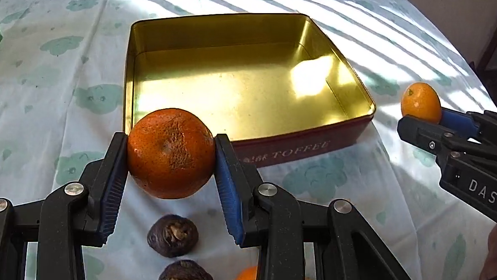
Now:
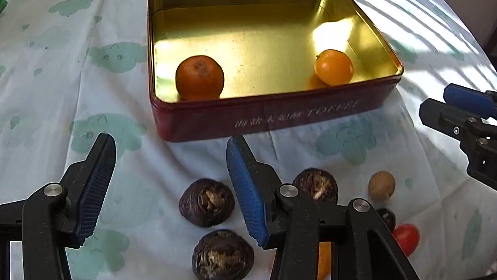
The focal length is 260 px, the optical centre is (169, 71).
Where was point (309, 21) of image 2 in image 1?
[287, 60]
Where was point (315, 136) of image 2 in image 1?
[282, 175]
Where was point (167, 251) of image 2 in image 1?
[137, 276]
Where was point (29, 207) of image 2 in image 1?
on the gripper
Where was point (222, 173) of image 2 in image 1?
[188, 209]
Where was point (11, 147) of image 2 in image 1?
[3, 177]
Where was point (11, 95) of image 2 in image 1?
[3, 129]
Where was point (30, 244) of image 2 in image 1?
on the gripper
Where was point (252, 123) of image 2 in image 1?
hidden
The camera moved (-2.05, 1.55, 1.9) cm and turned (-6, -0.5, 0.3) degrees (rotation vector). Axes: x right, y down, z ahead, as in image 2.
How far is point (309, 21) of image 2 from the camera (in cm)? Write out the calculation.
In image 1: (287, 60)
Lens distortion: too large to triangulate
Estimated depth ≈ 29.2 cm
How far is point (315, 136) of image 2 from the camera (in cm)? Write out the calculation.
In image 1: (282, 175)
Lens distortion: too large to triangulate
Estimated depth ≈ 19.1 cm
